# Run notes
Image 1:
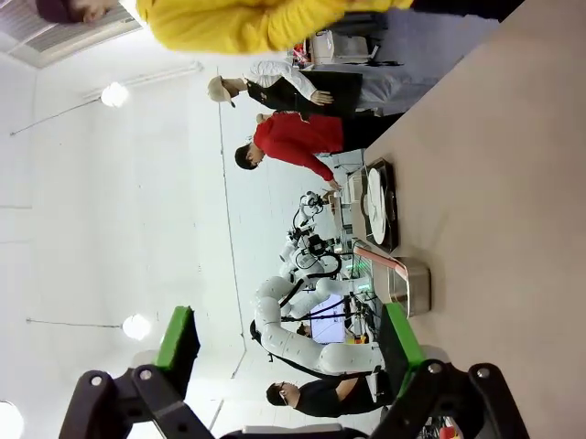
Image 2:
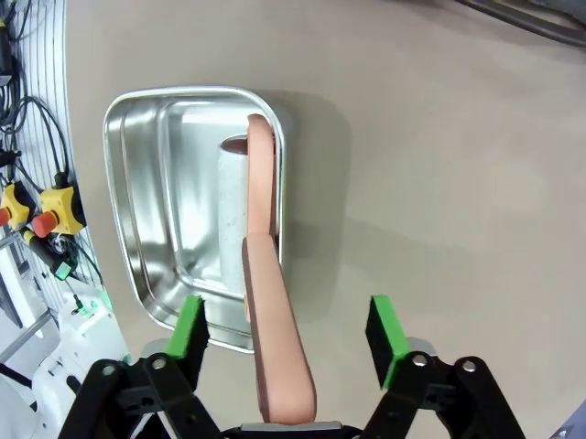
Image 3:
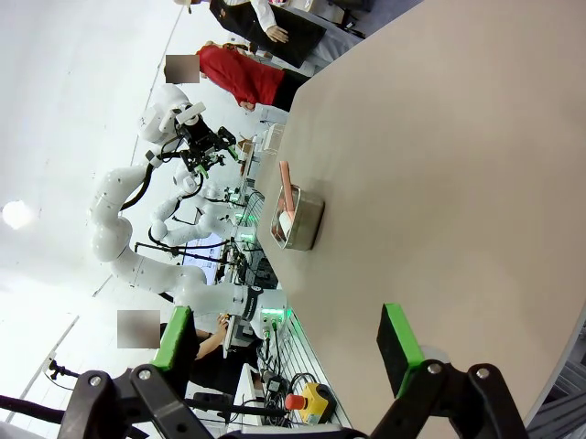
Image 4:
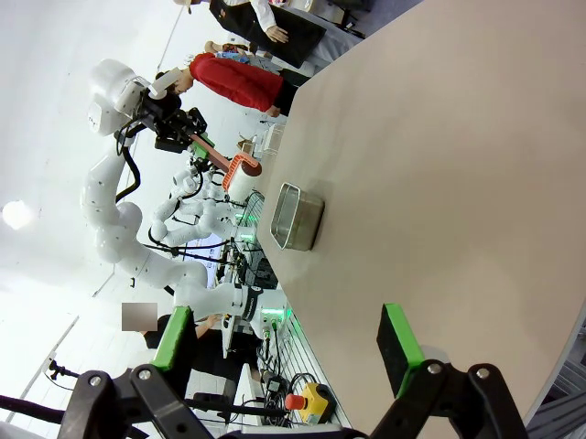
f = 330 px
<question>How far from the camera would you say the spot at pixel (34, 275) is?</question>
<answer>~3.8 meters.</answer>
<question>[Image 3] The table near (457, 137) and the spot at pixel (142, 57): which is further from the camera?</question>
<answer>The spot at pixel (142, 57).</answer>
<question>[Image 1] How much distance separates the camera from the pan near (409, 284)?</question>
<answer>~0.7 meters.</answer>
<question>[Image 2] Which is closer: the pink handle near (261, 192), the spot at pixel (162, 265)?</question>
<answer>The pink handle near (261, 192).</answer>
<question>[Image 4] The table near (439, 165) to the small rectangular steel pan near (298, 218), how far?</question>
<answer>~0.3 meters.</answer>
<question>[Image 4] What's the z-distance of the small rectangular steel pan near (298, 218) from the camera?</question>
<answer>~0.6 meters.</answer>
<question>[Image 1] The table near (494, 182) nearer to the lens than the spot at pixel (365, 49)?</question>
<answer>Yes.</answer>
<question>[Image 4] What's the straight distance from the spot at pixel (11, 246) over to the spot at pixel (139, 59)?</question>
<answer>~3.4 meters.</answer>
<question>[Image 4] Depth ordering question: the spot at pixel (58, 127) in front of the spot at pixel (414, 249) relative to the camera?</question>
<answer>No.</answer>
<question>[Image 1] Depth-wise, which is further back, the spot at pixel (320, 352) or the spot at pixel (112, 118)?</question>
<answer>The spot at pixel (112, 118).</answer>
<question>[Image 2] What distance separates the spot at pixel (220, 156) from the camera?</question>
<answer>~0.2 meters.</answer>
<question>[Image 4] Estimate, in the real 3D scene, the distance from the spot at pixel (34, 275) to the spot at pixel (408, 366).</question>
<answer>~5.4 meters.</answer>
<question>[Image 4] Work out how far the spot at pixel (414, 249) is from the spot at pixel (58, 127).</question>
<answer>~4.9 meters.</answer>
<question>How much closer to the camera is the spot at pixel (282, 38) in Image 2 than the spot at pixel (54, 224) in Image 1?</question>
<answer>4.0 meters.</answer>
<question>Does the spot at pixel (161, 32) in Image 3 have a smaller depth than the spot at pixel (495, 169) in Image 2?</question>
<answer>No.</answer>
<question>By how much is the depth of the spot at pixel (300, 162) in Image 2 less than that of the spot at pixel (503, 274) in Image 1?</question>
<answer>0.2 meters.</answer>
